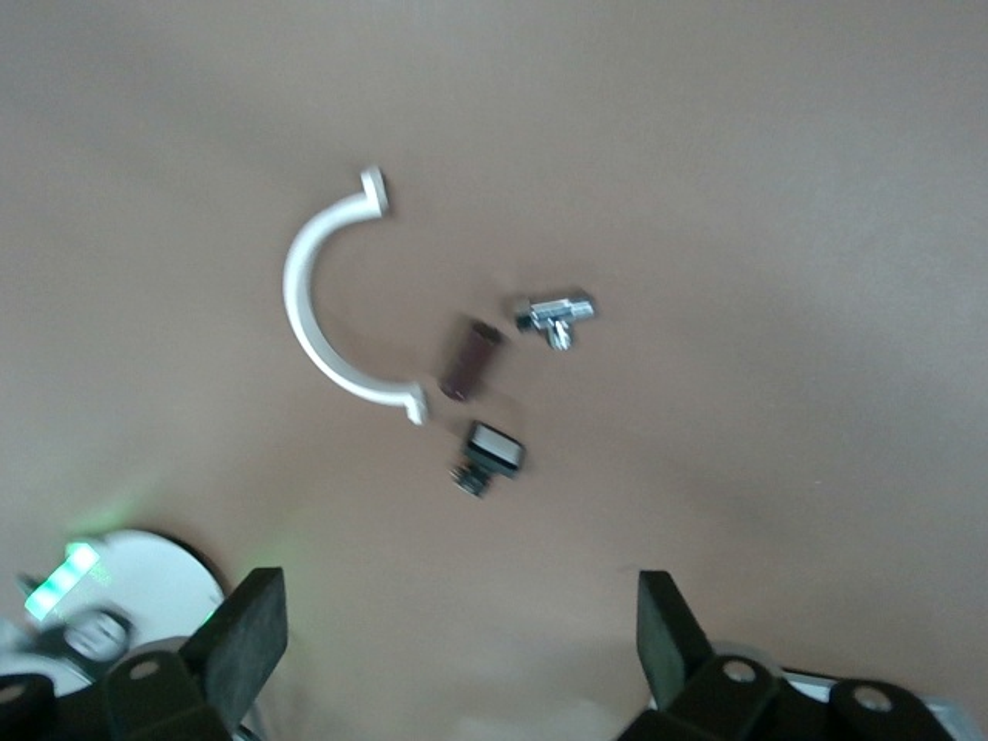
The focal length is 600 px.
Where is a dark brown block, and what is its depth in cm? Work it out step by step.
Position in the image: (466, 355)
Opposite edges: (452, 397), (489, 325)
Apparent span = sqrt((489 - 452)^2 + (397 - 325)^2) = 81 px
True span ≈ 6.4 cm
Distance = focal length * true span / apparent span = 600 * 6.4 / 81 = 47.4 cm
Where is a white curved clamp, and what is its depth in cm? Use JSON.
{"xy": [297, 289], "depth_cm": 46.7}
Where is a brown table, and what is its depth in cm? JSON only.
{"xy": [772, 186], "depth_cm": 41.1}
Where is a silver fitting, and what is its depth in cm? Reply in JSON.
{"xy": [556, 317], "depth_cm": 45.0}
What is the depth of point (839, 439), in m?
0.48
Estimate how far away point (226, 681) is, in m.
0.12
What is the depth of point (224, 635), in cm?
11.7
